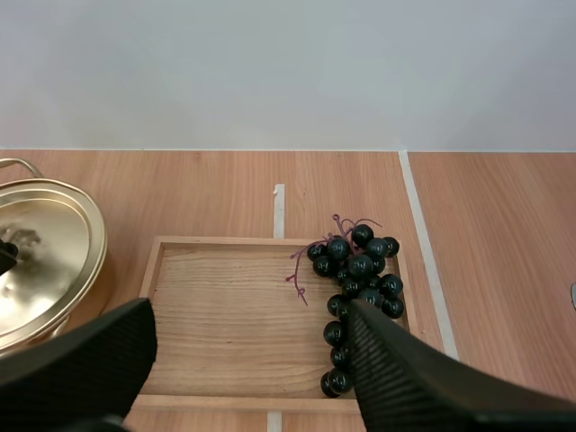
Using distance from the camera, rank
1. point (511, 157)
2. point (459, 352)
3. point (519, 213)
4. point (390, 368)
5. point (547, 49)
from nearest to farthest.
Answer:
1. point (390, 368)
2. point (459, 352)
3. point (547, 49)
4. point (519, 213)
5. point (511, 157)

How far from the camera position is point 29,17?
323 mm

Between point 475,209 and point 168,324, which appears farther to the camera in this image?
point 475,209

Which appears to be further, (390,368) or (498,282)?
(498,282)

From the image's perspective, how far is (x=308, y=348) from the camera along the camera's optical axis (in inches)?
12.57

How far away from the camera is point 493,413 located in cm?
5.1

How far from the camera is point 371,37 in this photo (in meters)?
0.34

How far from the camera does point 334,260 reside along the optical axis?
32.4 centimetres

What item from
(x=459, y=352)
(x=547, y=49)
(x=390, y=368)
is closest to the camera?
(x=390, y=368)

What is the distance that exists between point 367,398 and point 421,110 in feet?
1.28

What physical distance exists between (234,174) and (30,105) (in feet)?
0.82

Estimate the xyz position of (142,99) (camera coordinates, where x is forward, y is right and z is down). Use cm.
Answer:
(40.1, -17.1, -13.9)

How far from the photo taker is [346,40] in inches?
13.42

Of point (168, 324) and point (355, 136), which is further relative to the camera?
point (355, 136)

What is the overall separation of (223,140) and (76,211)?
0.642 ft

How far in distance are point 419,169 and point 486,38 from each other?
0.529 ft

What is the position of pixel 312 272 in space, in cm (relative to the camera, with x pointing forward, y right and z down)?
(36.1, 2.3, 5.5)

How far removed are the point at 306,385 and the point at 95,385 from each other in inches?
9.88

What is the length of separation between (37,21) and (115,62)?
0.228ft

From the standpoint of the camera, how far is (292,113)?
1.372ft

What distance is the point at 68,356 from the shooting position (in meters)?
0.07

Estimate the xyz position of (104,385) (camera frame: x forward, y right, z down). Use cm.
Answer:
(8.6, -4.6, 4.1)

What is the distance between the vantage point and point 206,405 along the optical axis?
280mm
